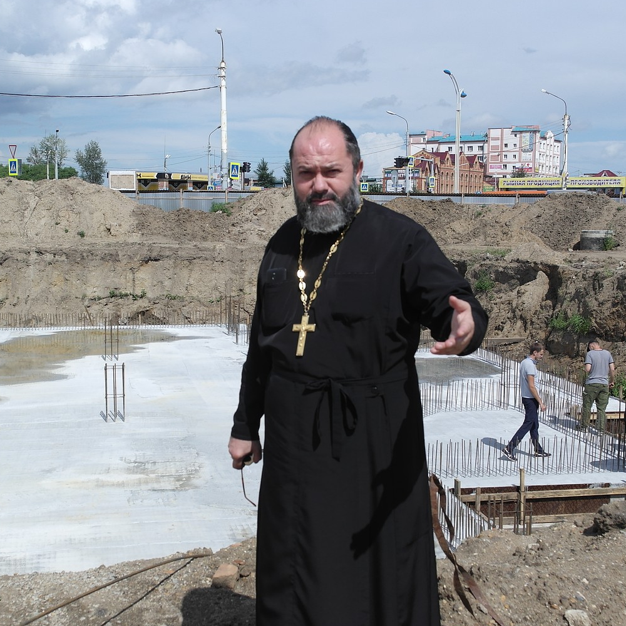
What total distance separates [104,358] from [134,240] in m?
16.6

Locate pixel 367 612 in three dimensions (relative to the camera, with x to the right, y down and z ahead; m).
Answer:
(0.18, 1.00, 2.49)

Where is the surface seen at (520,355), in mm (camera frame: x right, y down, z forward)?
(5014, 1023, 18207)

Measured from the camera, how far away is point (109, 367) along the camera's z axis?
45.2 ft

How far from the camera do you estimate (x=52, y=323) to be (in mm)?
23914

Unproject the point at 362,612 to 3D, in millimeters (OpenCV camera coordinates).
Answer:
(164, 999, 2483)

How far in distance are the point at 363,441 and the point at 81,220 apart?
3071 cm

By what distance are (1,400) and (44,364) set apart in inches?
119

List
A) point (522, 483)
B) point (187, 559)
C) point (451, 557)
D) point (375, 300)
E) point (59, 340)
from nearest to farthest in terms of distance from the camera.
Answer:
point (375, 300), point (451, 557), point (187, 559), point (522, 483), point (59, 340)

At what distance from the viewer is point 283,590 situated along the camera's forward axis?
101 inches

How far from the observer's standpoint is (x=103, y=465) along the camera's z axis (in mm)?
8581

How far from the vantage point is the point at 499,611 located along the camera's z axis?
378cm

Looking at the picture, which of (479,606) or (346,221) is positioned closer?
(346,221)

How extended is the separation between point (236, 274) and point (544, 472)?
20151 mm

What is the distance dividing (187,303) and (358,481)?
2491 cm

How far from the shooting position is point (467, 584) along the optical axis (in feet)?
12.5

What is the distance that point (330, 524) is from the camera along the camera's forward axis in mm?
2493

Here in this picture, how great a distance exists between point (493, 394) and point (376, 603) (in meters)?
10.6

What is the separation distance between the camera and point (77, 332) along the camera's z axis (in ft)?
61.9

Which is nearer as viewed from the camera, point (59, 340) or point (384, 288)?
point (384, 288)

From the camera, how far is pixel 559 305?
1899 centimetres

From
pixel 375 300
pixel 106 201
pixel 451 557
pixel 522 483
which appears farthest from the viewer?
pixel 106 201

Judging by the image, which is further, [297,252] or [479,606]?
[479,606]
